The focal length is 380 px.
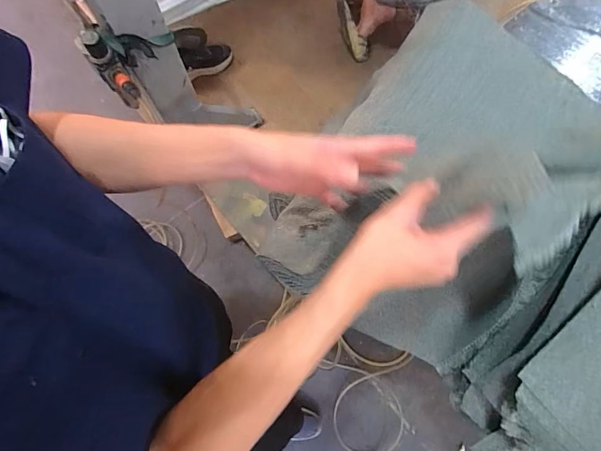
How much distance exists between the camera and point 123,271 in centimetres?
33.6

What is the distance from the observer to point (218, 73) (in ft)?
5.002

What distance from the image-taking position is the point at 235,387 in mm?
345

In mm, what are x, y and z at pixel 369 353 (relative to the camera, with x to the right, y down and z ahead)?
(265, 488, 1444)

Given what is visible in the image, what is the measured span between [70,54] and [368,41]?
1.474 meters

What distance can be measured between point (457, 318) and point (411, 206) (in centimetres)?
36.9

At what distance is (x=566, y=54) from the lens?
972 mm

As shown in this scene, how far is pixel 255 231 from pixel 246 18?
0.898 metres

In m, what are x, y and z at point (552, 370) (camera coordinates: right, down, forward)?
(0.296, 0.170, 0.440)

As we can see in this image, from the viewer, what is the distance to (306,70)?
152.0 centimetres

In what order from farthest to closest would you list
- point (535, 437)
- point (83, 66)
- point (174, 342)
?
1. point (83, 66)
2. point (535, 437)
3. point (174, 342)

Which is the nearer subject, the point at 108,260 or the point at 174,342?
the point at 108,260

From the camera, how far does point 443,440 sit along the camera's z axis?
4.388 feet

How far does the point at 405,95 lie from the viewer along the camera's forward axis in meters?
0.590

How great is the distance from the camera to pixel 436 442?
53.00 inches

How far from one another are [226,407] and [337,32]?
1.540 metres

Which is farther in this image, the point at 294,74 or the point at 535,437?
the point at 294,74

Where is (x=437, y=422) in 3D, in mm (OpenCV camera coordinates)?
(486, 702, 1337)

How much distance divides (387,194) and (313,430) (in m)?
1.231

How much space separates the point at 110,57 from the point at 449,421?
1.465 metres

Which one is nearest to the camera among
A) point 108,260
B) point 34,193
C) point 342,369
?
point 34,193

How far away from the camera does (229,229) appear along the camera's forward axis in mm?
1413
